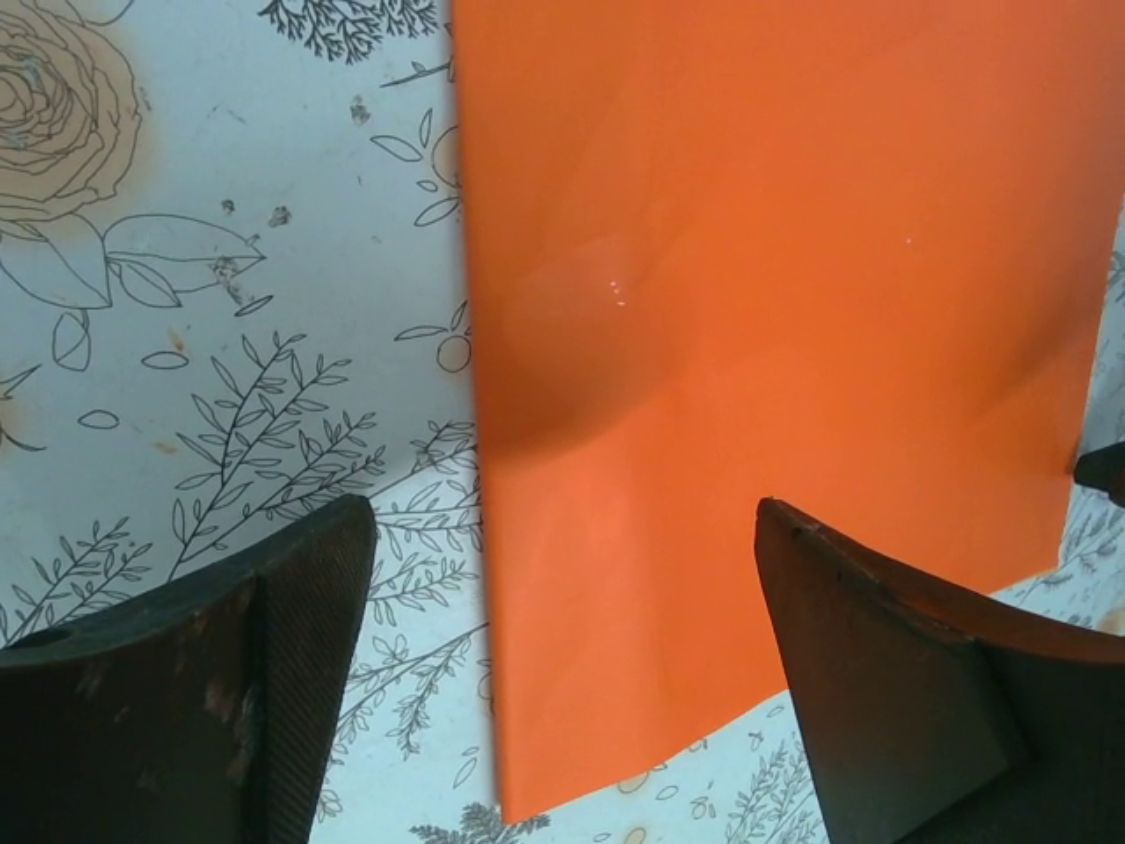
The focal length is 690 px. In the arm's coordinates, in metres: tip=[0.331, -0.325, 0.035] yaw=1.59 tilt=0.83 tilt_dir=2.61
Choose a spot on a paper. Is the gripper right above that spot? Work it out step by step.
Paper: at (791, 241)
Going straight down, the gripper lands at: (518, 485)
Gap right in the picture ≈ 0.085 m
Gap up in the picture ≈ 0.059 m
Picture right, in the arm's axes = (cos(yaw), sin(yaw)) = (cos(1.59), sin(1.59)) = (-0.019, 1.000)
Picture up, in the arm's axes = (-sin(yaw), cos(yaw)) = (-1.000, -0.019)
Move = gap right × picture right + gap up × picture up = 0.085 × (-0.019, 1.000) + 0.059 × (-1.000, -0.019) = (-0.061, 0.084) m
New position = tip + move = (0.331, -0.325) + (-0.061, 0.084) = (0.270, -0.241) m
Distance to move = √((-0.061)² + 0.084²) = 0.104 m
Lined up (within 0.02 m)? 0.104 ≥ 0.02, so no
